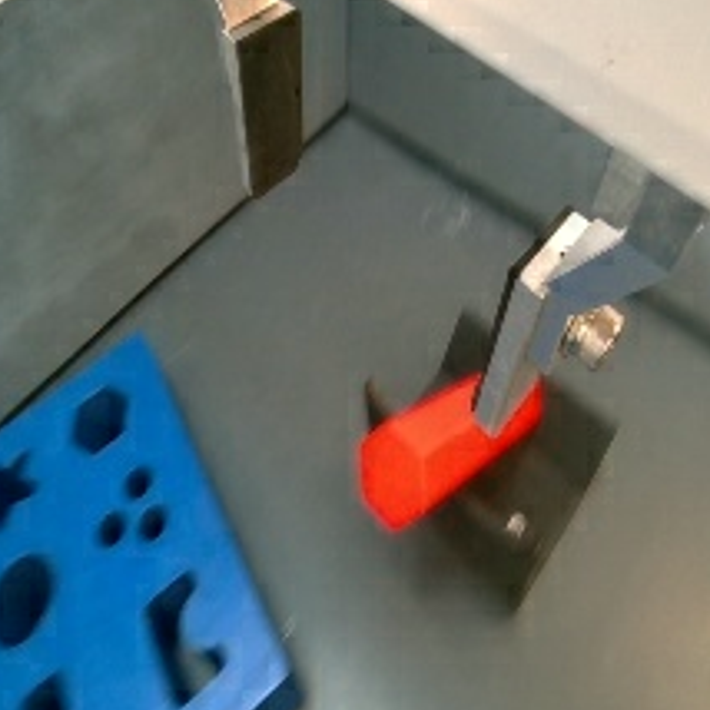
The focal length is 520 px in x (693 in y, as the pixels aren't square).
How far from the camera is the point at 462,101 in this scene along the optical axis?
49.9cm

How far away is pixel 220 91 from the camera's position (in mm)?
508

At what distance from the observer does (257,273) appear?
479 mm

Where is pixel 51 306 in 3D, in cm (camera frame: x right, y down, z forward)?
(-26.2, -3.1, 43.8)

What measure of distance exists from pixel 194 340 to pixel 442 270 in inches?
8.73

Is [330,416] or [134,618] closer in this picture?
[134,618]

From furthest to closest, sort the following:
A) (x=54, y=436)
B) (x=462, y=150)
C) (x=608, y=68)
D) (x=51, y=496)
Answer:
(x=462, y=150)
(x=54, y=436)
(x=51, y=496)
(x=608, y=68)

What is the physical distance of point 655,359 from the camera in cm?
39.4

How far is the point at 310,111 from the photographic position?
554mm

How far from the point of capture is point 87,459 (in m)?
0.34

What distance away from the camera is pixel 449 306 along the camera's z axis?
0.44 meters

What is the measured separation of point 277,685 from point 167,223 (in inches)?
13.39

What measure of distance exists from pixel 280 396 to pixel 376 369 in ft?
0.26

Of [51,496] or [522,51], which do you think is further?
[51,496]

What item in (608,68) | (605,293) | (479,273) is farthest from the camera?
(479,273)

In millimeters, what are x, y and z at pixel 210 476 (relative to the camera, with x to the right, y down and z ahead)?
(-108, 68, 384)

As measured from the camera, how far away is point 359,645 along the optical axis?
31.8 centimetres

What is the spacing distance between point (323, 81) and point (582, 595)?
44.6 centimetres

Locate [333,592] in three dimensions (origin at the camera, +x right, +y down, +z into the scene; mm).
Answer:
(-14, 116, 335)

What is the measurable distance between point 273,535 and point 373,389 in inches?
4.34

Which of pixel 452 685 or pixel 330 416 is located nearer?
pixel 452 685

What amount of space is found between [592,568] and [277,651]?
199 millimetres

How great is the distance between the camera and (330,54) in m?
0.56
